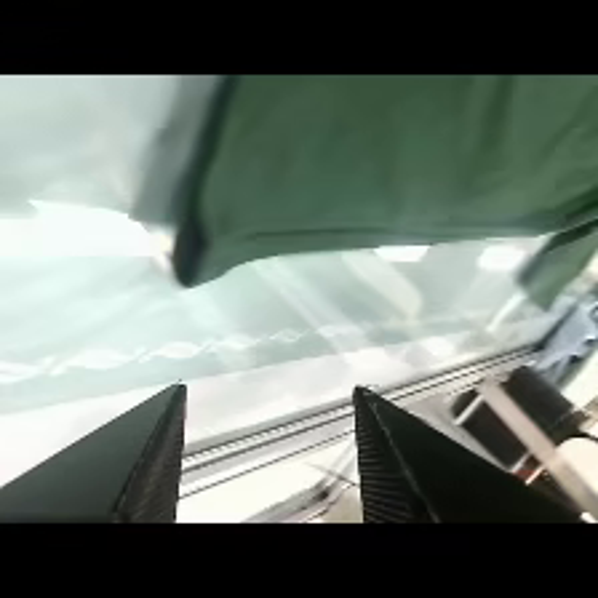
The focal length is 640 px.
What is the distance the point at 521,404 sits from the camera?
68.7 centimetres

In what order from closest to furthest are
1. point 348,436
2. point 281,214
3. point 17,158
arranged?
point 17,158 < point 281,214 < point 348,436

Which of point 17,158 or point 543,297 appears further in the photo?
point 543,297

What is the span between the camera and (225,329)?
0.867ft

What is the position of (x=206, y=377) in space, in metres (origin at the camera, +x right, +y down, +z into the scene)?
(-0.032, 0.030, 0.283)

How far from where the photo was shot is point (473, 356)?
58.8 cm

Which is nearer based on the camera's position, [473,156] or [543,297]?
[473,156]

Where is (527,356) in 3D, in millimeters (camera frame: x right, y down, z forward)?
(292, 55, 752)

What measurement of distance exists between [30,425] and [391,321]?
225 mm

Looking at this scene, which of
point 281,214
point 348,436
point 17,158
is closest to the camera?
point 17,158

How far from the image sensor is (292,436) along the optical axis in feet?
1.34

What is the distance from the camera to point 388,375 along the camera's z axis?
1.490 ft

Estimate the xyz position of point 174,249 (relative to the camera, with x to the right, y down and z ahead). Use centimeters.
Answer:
(-3.4, -2.0, 20.9)

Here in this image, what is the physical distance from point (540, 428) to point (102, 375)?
55.8 cm

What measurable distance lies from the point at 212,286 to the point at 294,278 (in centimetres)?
4.8

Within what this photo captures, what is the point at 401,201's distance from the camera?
0.943ft

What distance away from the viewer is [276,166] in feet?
0.70

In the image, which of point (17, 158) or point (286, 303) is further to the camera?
point (286, 303)

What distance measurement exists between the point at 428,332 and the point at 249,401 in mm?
171

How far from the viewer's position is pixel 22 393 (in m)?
0.21

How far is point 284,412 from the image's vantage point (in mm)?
372

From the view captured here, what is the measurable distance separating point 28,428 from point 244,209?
0.11 meters

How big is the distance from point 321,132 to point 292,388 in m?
0.17
